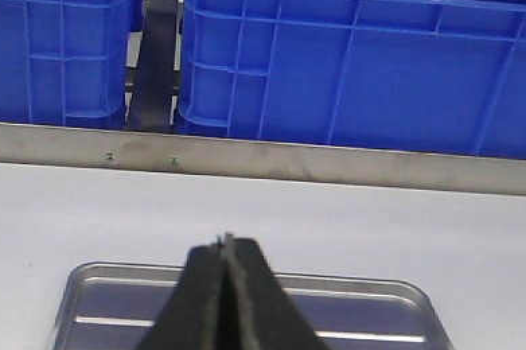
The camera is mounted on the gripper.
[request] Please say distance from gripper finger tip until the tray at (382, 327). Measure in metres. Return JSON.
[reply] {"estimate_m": 0.344}
